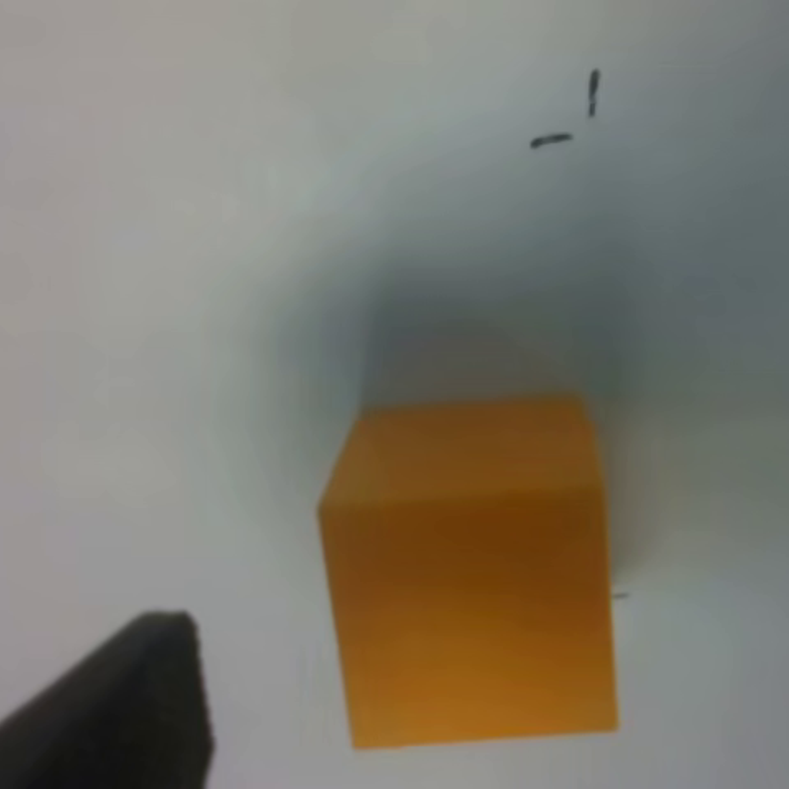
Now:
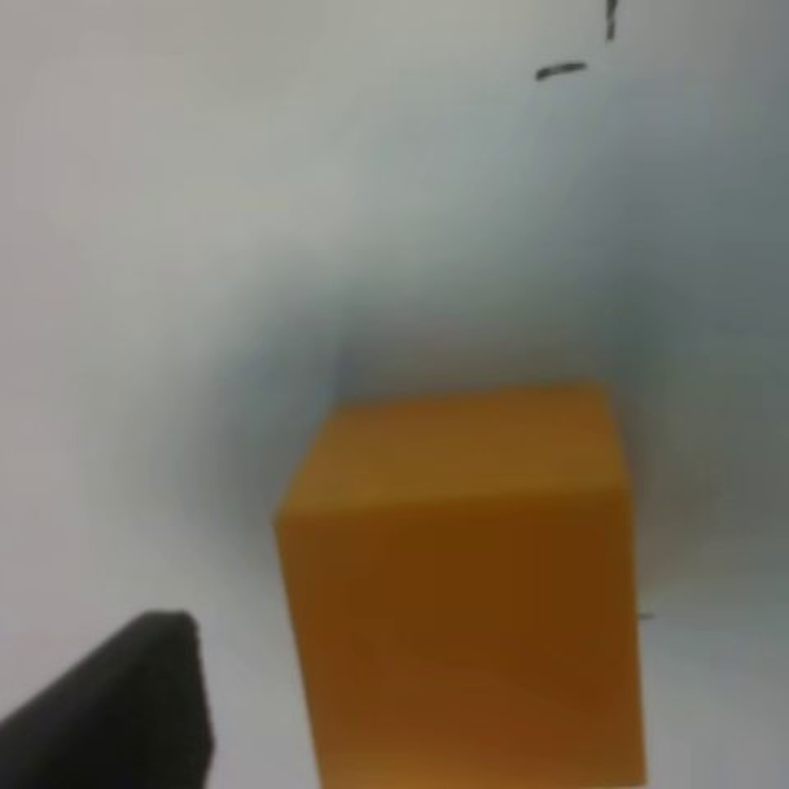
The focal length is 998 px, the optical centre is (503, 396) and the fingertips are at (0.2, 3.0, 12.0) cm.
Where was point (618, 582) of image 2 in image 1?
[598, 562]
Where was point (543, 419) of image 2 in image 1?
[535, 429]
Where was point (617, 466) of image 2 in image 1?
[593, 467]
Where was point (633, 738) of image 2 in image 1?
[608, 690]
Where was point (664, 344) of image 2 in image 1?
[639, 364]
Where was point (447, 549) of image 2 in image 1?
[461, 536]
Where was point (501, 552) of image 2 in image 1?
[503, 538]
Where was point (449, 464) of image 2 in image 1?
[460, 466]
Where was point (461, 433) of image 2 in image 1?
[468, 440]
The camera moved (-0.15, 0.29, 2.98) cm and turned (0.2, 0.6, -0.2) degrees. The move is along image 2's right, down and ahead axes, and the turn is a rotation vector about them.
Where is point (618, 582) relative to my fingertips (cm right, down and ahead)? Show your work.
Match in image 1: (598, 562)
Lens distortion: small
With the camera's turn undone = (598, 562) rotated by (-0.2, -0.6, 0.2) degrees = (587, 566)
Disparity in x = 587 − 618 = -31 px
Pixels from centre = 587 − 503 = 84 px
Depth = (focal length × move right − pixels from centre × move ahead) ÷ disparity = (998 × (-0.15) − 84 × 2.98) ÷ (-31) = (-149.7 − 250.32) ÷ (-31) = -400.02 ÷ (-31) = 12.9 cm
Right of the camera = (x − centre x) × depth ÷ focal length = (618 − 503) × 12.9 ÷ 998 = 1.5 cm
Down from the camera = (y − centre y) × depth ÷ focal length = (582 − 396) × 12.9 ÷ 998 = 2.4 cm
From the fingertips = (right, down, depth) − fingertips = (1.5, 2.4, 12.9) − (0.2, 3.0, 12.0) = (1.3, -0.6, 0.9) cm
Would the fingertips close on that exact spot? maybe
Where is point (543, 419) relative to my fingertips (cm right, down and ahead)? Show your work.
Match in image 1: (535, 429)
Lens distortion: small, but the point shifts too little to triangulate reliably
Estimated depth ≈ 14.3 cm
Right of the camera = (x − centre x) × depth ÷ focal length = (543 − 503) × 14.3 ÷ 998 = 0.6 cm
Down from the camera = (y − centre y) × depth ÷ focal length = (419 − 396) × 14.3 ÷ 998 = 0.3 cm
From the fingertips = (right, down, depth) − fingertips = (0.6, 0.3, 14.3) − (0.2, 3.0, 12.0) = (0.4, -2.7, 2.3) cm
Would the fingertips close on that exact spot? no
